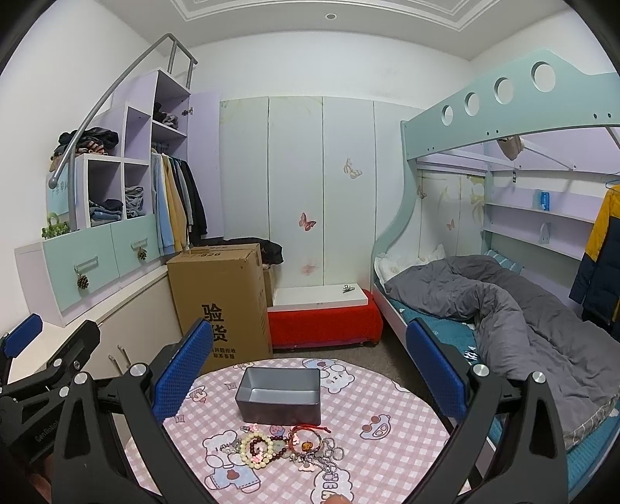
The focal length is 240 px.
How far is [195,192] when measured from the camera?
140.5cm

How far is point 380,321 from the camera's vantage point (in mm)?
1540

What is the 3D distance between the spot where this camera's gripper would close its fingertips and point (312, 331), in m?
1.47

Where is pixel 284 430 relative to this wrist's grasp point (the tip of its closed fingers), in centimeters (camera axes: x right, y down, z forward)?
(-4.4, 27.3, 20.5)

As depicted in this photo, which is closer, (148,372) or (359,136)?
(148,372)

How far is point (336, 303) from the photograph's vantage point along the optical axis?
153.7 centimetres

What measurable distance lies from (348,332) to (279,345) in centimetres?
47.0

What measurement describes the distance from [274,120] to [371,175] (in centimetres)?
81.3

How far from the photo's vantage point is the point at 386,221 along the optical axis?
1729 millimetres

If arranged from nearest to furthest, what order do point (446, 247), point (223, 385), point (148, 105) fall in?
point (223, 385)
point (148, 105)
point (446, 247)

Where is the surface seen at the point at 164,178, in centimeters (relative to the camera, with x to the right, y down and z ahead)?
(-79.3, -40.9, 108.7)

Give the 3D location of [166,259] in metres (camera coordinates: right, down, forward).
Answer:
(-0.810, 0.033, 1.187)

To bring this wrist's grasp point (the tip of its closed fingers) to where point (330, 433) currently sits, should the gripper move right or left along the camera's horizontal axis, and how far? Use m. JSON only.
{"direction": "right", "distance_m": 0.035}

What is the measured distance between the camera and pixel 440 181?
5.441ft

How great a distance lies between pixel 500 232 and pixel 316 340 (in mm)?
1731

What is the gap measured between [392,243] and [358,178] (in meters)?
0.55

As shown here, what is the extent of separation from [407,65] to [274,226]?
1792 millimetres

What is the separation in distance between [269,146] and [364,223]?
88.7 cm

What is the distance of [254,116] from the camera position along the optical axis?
4.911 feet

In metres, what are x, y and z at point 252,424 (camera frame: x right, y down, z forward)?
(-0.103, 0.311, 0.345)

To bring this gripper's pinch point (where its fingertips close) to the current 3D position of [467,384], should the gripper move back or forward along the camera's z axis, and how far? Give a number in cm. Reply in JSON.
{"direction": "back", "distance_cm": 7.2}

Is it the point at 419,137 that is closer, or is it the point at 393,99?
the point at 419,137

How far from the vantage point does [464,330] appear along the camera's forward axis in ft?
3.23

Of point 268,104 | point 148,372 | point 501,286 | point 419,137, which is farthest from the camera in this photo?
point 268,104

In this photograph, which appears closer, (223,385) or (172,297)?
(223,385)

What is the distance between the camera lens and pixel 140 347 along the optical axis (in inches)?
29.51

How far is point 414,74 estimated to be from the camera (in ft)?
4.75
